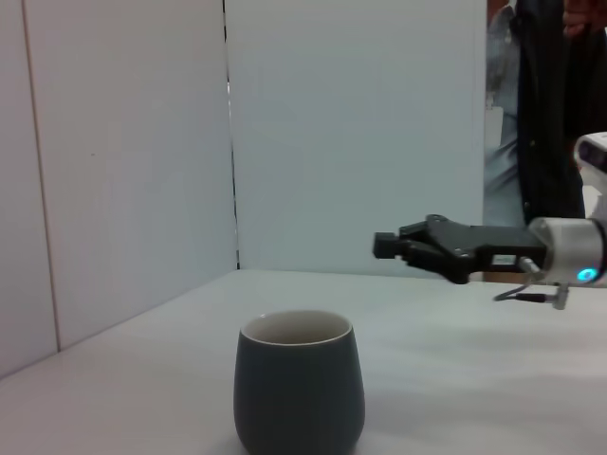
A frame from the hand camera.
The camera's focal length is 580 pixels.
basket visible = no
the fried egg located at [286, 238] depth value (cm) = not in view
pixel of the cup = [299, 392]
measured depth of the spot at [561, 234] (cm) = 45.3
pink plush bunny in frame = no
